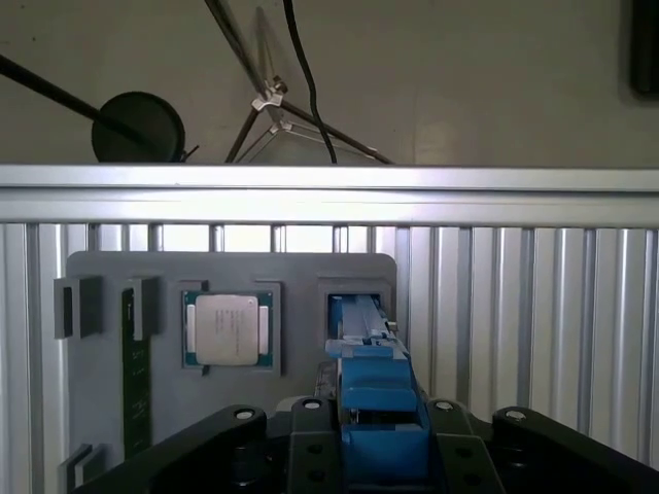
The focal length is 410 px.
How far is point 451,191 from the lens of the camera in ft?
0.855

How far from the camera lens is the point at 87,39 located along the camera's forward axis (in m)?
1.054

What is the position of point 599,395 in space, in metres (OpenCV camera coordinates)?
(0.175, 0.093, 0.261)

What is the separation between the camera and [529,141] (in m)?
1.076

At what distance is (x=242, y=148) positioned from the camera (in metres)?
1.034

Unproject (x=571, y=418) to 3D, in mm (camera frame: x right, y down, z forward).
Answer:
(157, 107, 260)

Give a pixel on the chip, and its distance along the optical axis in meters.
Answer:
(229, 330), 0.239 meters

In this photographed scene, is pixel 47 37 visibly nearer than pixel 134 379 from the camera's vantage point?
No

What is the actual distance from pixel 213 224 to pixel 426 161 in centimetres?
90.5

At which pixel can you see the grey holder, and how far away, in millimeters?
[227,271], 250 millimeters

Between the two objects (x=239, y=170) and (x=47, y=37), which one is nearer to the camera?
(x=239, y=170)

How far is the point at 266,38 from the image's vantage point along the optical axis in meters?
1.062

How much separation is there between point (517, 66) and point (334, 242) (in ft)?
3.530

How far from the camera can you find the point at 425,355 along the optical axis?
0.853 ft

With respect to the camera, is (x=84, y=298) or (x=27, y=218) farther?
(x=27, y=218)

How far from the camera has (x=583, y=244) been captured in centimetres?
26.2

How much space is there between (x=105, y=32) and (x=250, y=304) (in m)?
1.152

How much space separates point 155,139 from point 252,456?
1.046 metres

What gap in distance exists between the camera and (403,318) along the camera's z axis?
0.854 ft
